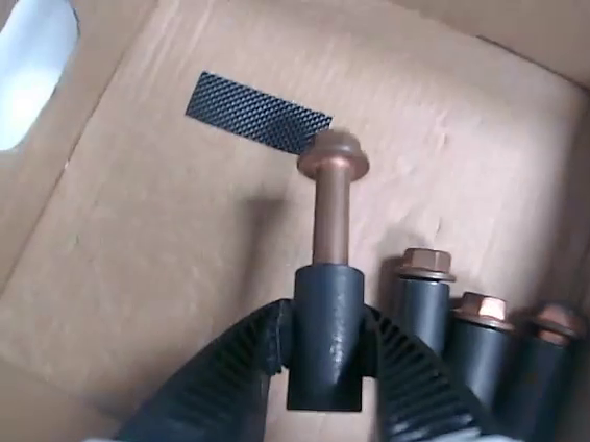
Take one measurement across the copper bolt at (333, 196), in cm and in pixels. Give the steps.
Physical size ≈ 4.0 cm
Edges: (333, 129), (333, 263)
Size in pixels = 263 − 129 = 134 px
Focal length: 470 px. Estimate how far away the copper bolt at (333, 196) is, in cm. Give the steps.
Depth = focal length × physical size / size in pixels = 470 × 4.0 / 134 = 14.0 cm
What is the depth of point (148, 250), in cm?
16.1
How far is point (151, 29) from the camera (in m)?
0.171
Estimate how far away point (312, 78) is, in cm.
17.3
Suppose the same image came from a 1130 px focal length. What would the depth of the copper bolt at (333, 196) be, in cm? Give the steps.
Depth = focal length × physical size / size in pixels = 1130 × 4.0 / 134 = 33.7 cm
